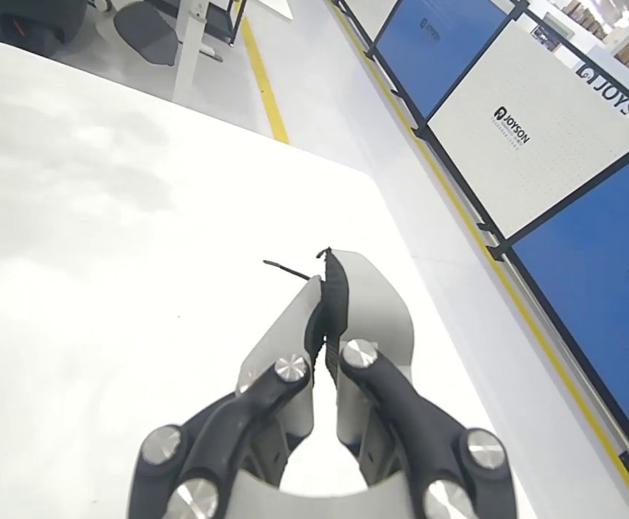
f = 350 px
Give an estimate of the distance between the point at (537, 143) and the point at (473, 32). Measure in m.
1.12 m
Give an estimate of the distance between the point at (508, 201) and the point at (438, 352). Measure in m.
2.29 m
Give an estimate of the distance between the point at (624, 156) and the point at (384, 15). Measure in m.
2.74 m
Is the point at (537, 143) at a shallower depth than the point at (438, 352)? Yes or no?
no
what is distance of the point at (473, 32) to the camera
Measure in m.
2.64 m
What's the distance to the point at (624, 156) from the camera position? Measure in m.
1.81 m
